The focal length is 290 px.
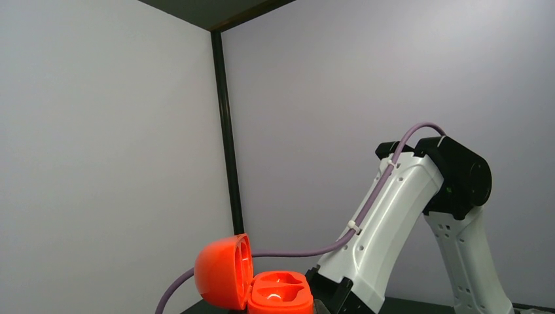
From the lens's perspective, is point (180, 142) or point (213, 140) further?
point (213, 140)

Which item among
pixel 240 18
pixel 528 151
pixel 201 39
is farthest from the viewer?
pixel 240 18

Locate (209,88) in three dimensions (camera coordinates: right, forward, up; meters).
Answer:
(-0.259, 1.050, 0.261)

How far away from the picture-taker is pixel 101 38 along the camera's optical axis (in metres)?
0.71

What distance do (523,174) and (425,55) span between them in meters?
0.37

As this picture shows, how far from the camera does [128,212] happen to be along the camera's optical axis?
75.2 cm

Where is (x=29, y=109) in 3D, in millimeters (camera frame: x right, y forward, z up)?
(-519, 582, 103)

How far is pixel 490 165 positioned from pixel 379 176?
1.701 feet

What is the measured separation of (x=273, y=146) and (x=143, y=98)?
0.44 meters

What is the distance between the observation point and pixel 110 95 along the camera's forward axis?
72.7 centimetres

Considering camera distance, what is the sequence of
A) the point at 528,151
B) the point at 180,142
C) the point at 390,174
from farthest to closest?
the point at 180,142
the point at 528,151
the point at 390,174

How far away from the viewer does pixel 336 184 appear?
900mm

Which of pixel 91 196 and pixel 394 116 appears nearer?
pixel 91 196

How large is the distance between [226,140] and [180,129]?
0.21 meters

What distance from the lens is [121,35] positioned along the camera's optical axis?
760 mm

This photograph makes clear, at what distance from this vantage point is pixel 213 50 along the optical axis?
1.07 meters

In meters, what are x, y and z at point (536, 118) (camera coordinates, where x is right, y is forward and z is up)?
(0.580, 0.636, 0.092)

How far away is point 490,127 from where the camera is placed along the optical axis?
0.68 m

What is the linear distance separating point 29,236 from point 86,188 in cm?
13.9

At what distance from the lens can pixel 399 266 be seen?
0.82m

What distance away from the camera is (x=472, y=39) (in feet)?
2.24

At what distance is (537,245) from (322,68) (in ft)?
2.34

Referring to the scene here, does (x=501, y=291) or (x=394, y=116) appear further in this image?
(x=394, y=116)
